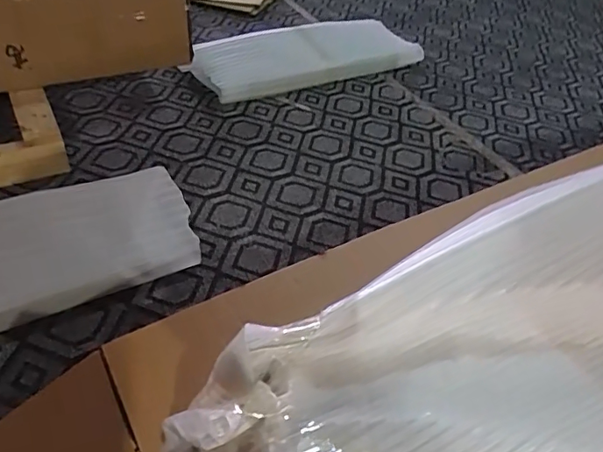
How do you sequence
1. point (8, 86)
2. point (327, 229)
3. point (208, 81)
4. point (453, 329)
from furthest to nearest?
point (208, 81) → point (8, 86) → point (327, 229) → point (453, 329)

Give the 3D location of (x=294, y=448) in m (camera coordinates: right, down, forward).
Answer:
(-0.007, 0.209, 0.484)

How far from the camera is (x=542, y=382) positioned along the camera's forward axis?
0.584 metres

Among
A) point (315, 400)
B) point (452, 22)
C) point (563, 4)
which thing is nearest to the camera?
point (315, 400)

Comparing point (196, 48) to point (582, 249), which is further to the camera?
point (196, 48)

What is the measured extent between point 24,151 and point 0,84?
233mm

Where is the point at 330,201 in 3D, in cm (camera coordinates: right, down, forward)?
(6.6, -5.4, 116.5)

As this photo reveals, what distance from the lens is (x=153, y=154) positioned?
1.236 meters

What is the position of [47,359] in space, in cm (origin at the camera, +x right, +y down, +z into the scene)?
(-40.9, 21.6, 83.3)

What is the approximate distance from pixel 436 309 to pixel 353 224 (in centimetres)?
55.4

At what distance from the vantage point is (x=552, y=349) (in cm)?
63.4

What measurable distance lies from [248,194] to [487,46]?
1.169m

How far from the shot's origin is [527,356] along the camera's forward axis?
617mm

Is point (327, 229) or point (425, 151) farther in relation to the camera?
point (425, 151)

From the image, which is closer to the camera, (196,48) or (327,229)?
(327,229)

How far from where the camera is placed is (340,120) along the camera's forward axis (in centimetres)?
141.9

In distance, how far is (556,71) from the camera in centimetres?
174.5

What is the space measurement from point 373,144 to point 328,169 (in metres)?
0.178

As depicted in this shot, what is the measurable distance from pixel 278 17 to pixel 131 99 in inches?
27.18

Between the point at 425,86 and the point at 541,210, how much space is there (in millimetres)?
988

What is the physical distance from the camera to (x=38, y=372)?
31.89 inches

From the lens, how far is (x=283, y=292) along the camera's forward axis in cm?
83.1

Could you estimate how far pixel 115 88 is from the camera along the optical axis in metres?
1.406
